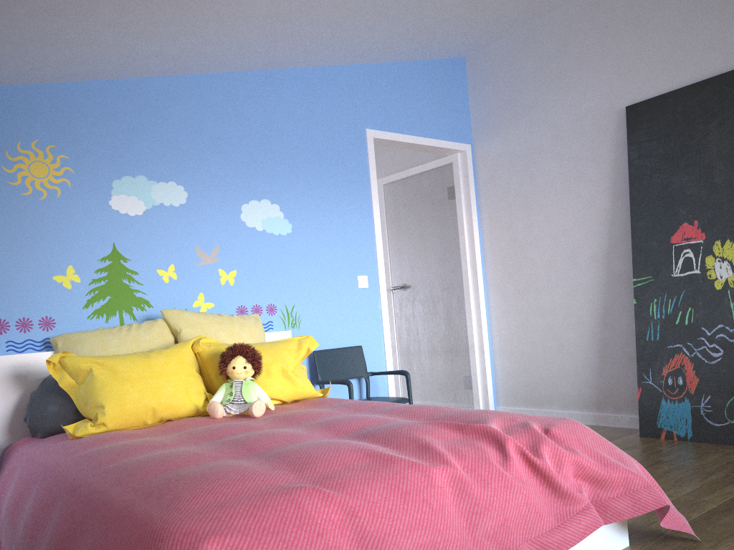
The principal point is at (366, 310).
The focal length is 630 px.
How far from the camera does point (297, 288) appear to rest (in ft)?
12.8

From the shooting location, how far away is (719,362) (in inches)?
135

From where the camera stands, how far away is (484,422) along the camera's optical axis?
2030 millimetres

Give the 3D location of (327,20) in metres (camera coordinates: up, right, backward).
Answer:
(1.50, -0.21, -3.29)

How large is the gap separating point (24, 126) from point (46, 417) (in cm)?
141

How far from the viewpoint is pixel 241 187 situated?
3708 mm

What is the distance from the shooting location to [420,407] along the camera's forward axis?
96.5 inches

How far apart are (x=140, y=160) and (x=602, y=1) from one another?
3.02 meters

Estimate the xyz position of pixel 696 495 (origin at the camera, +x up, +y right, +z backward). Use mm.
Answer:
(-755, 1336, -2575)

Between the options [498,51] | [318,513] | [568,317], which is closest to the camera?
[318,513]

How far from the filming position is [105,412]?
250 centimetres

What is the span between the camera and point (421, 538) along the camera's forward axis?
151 cm

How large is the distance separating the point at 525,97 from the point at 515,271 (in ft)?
4.10

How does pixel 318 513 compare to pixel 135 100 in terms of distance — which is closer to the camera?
pixel 318 513

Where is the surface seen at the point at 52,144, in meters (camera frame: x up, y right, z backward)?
(0.81, -1.53, -3.09)

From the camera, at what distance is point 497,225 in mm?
4823

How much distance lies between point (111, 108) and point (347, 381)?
6.24 feet

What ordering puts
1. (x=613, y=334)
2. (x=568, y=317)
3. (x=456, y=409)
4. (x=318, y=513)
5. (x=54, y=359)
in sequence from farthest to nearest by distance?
(x=568, y=317) → (x=613, y=334) → (x=54, y=359) → (x=456, y=409) → (x=318, y=513)

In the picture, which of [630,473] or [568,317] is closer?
[630,473]

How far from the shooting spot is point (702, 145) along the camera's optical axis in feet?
11.6

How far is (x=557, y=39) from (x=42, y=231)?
136 inches

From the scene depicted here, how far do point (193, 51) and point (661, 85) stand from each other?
2691 mm

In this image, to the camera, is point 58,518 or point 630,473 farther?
point 630,473
